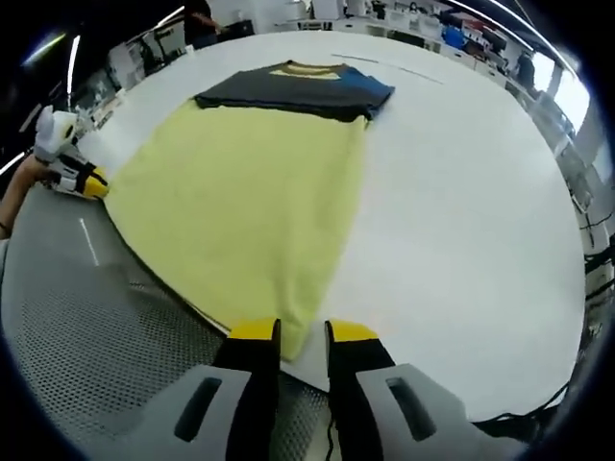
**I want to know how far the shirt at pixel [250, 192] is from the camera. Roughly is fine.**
Somewhere near 17 cm.

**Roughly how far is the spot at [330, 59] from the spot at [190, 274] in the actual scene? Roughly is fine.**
Best guess: 51 cm.

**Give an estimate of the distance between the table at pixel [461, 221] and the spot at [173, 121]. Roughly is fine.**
About 43 cm, straight-line.

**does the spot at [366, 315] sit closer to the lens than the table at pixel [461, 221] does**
yes

